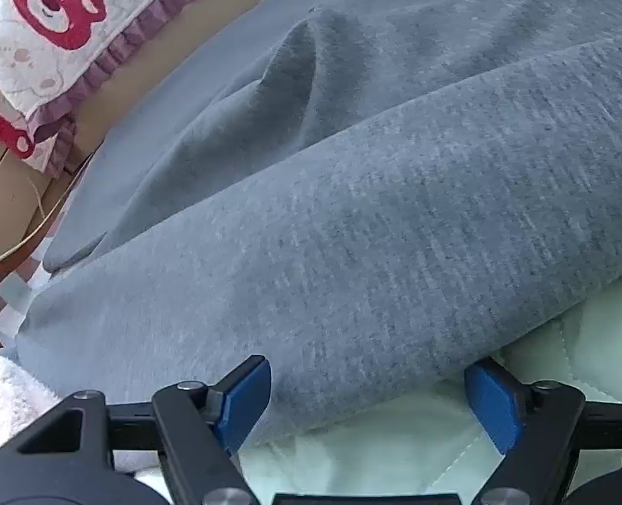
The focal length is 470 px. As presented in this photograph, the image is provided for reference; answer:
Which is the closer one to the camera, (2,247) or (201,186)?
(201,186)

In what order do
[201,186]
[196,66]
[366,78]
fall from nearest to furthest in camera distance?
1. [366,78]
2. [201,186]
3. [196,66]

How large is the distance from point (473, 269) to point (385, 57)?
16.1 centimetres

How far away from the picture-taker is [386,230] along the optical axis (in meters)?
0.14

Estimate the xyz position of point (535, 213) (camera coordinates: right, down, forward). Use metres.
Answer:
(0.061, -0.011, 0.121)

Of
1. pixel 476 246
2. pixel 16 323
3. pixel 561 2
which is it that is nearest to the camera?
pixel 476 246

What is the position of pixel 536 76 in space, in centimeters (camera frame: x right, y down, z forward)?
(7.0, -5.6, 13.1)

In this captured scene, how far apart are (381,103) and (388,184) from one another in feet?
0.34

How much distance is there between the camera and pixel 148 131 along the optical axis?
24.78 inches

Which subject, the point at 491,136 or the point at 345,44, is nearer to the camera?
the point at 491,136

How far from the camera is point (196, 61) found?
637 mm

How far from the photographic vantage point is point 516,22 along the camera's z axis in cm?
18.5

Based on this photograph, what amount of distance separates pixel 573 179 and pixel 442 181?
3.8cm

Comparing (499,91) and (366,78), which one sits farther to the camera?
(366,78)

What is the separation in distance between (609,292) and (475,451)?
6.7 centimetres

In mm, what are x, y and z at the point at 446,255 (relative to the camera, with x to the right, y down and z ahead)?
(38, 1, 132)

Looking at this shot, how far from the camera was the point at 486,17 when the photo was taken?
0.667 feet

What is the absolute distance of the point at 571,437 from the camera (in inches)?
2.73

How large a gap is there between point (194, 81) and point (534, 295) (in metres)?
0.56

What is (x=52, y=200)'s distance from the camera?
110.2cm

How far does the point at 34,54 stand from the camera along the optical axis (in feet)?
2.56

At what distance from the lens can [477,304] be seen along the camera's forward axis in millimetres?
125

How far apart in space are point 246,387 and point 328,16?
240 millimetres
